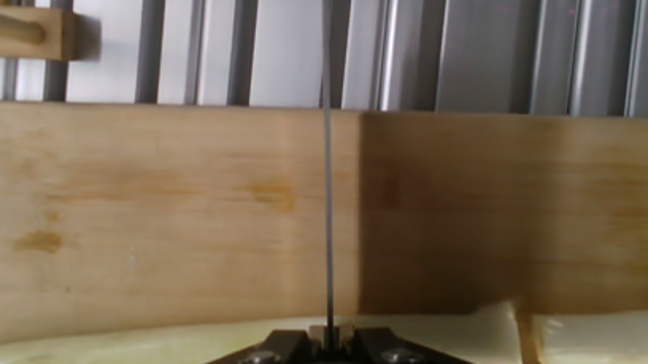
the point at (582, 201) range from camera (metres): 0.284
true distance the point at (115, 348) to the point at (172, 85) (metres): 0.110
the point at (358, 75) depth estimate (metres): 0.301
